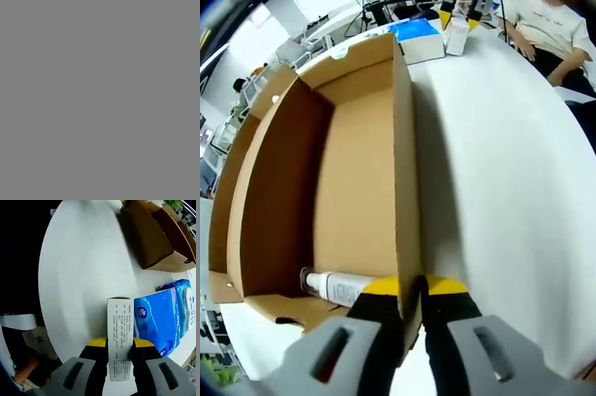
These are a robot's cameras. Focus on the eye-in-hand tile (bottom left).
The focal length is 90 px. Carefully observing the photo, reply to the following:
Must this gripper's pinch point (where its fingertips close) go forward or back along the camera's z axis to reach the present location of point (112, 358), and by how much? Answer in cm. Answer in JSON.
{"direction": "back", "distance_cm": 3.9}

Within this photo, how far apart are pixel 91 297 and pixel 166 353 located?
17.6 cm

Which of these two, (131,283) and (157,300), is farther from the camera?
(131,283)

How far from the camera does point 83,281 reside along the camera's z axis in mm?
151

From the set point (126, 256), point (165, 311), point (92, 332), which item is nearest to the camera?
point (165, 311)

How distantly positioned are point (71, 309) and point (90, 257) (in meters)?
0.10

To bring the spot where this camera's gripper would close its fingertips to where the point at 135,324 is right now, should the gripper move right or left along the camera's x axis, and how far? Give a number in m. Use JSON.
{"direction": "right", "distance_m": 0.021}

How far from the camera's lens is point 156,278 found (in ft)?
0.57

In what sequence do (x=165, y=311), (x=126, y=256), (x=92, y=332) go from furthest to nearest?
(x=126, y=256) → (x=92, y=332) → (x=165, y=311)

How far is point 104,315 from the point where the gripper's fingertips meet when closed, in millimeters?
47

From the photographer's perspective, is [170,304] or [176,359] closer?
[170,304]

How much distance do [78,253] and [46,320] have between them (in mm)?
139

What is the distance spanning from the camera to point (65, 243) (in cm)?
15.2

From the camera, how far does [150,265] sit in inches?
5.73

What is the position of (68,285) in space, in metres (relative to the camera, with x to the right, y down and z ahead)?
(-0.053, -0.023, 0.147)

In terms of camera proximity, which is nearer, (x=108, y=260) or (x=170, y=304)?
(x=170, y=304)

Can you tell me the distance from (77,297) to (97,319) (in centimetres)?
5.1

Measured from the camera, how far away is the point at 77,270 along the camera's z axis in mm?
151

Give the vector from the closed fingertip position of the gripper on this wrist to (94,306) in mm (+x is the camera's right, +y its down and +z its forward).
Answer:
(-43, -43, 29)

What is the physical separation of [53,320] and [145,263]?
0.22 meters

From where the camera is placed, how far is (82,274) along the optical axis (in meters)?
0.15

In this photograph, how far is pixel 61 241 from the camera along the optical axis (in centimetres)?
15.1

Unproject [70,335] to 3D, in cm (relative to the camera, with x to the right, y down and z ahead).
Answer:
(-5.2, 6.6, 13.9)

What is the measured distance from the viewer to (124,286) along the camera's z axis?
0.16 m

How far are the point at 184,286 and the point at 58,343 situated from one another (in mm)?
296

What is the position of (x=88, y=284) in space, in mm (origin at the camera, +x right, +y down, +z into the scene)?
(-17, -23, 152)

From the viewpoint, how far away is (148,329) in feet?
0.34
